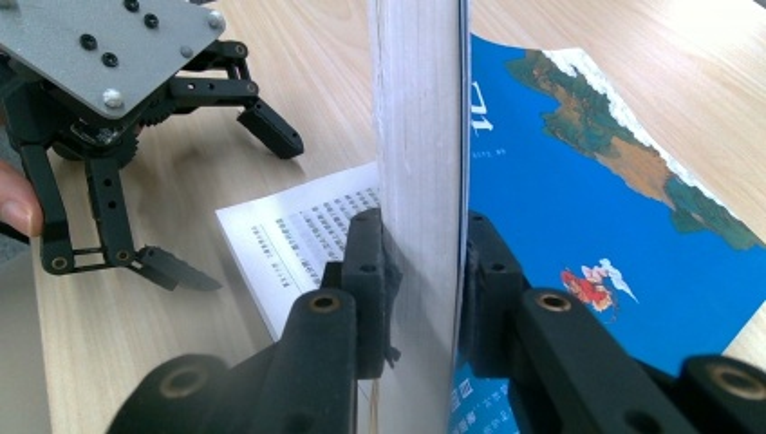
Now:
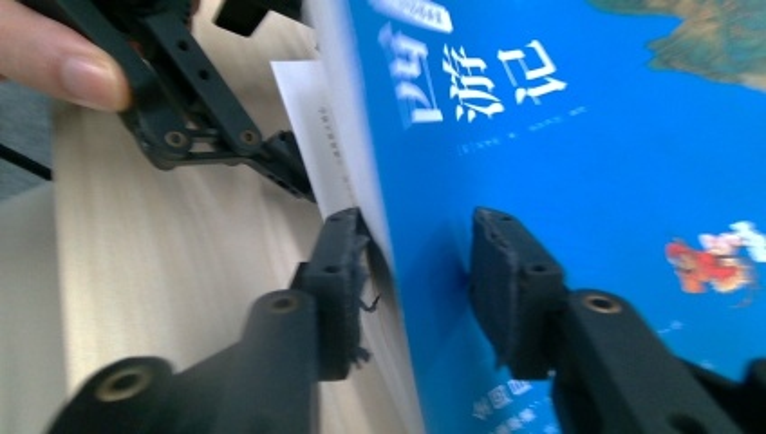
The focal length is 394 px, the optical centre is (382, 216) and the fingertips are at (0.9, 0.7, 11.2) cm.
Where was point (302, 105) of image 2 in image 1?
[237, 229]
